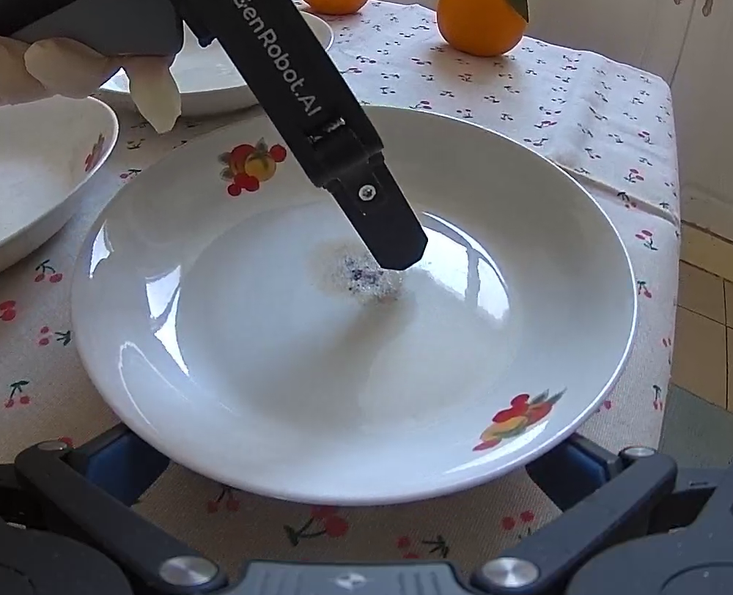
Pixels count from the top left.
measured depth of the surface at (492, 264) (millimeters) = 191
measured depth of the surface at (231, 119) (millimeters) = 324
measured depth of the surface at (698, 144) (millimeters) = 981
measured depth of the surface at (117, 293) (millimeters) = 151
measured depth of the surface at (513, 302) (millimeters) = 177
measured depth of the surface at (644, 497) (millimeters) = 73
